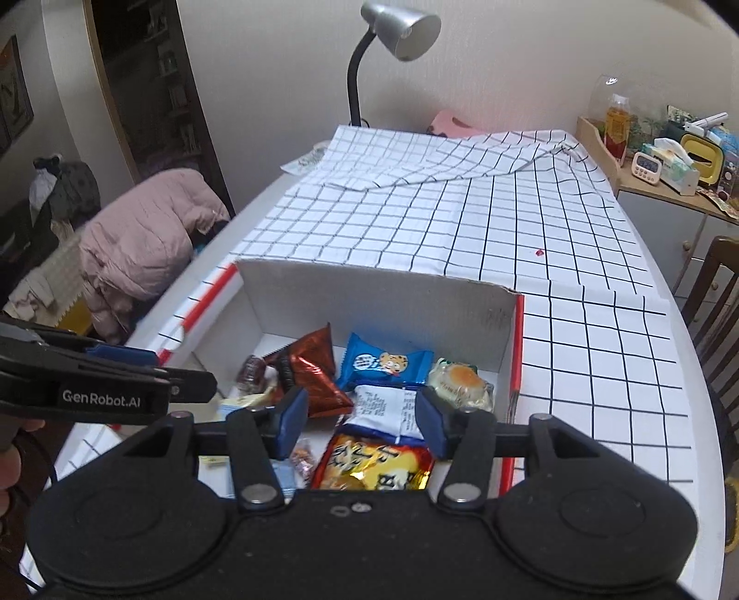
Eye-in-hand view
Query: Depth to the spot at pixel column 515, row 85, please.
Result: around 73.1 cm
Query: Is the spot at pixel column 346, row 22 more in the foreground than the spot at pixel column 596, row 423?
Result: no
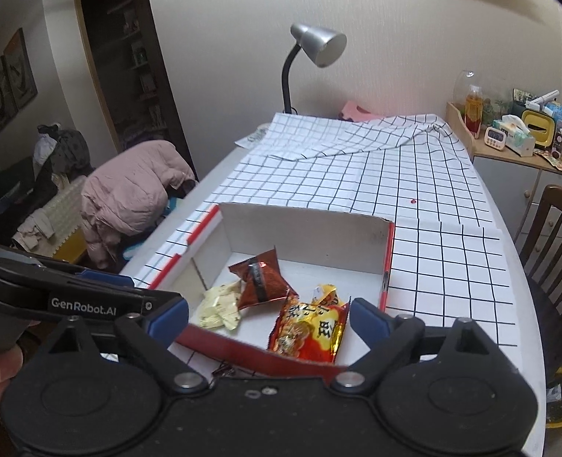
Query: Depth to the spot at pixel column 346, row 168, please.
Result: around 69.9 cm
Query: Is the spot at pixel column 469, row 157 more in the foreground than the spot at pixel column 352, row 258?
Result: no
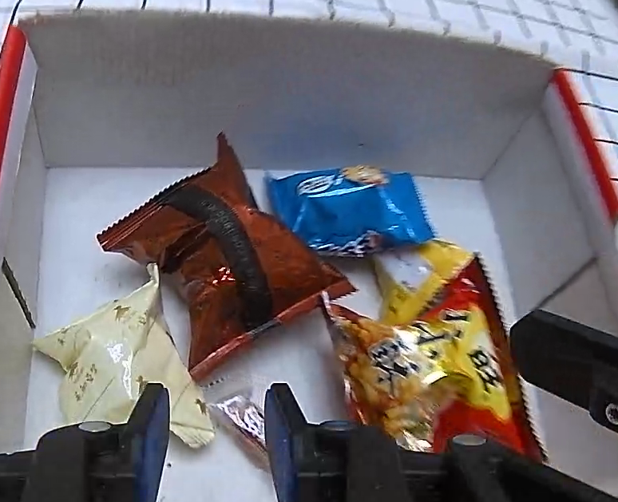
Query: Depth to the spot at pixel column 49, row 191, please.
Result: around 30.5 cm
Query: Is the spot at pixel column 2, row 482 more in the foreground than the spot at pixel column 371, row 13?
Result: yes
